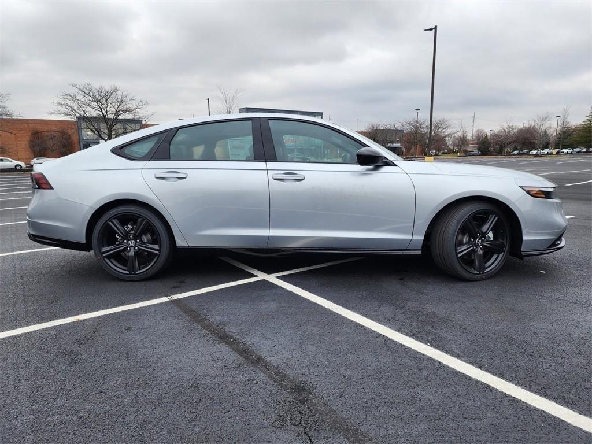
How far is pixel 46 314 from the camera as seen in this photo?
3.12 metres

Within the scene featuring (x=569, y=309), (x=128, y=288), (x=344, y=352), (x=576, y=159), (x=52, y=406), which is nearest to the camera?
(x=52, y=406)

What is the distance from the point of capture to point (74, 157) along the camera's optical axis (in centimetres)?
383

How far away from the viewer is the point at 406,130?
180ft

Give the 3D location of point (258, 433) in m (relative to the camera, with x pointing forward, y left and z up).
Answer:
(1.78, 0.17, -0.96)

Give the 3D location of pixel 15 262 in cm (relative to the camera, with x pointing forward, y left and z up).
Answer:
(469, 337, -49)

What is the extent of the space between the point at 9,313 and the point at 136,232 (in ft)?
3.83

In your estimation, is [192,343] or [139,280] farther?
[139,280]

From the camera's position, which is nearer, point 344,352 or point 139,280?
point 344,352

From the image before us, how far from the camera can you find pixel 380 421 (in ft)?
6.07

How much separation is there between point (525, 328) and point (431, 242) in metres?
1.15

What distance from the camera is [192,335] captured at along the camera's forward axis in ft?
8.93

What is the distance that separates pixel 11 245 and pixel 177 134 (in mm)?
3609

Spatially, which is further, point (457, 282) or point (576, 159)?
point (576, 159)

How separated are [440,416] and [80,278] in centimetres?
366

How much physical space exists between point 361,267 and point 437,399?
2.34 m

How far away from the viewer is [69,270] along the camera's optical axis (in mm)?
4344

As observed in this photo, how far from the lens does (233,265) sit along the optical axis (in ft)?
14.5

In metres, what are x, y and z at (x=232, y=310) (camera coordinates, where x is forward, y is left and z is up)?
(3.17, 0.52, -0.72)

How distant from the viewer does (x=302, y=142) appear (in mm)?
3807

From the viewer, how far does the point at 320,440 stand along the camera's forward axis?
5.68 feet

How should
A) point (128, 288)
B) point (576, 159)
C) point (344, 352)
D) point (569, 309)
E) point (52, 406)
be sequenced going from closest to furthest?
point (52, 406)
point (344, 352)
point (569, 309)
point (128, 288)
point (576, 159)

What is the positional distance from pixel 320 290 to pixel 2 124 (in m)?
59.8
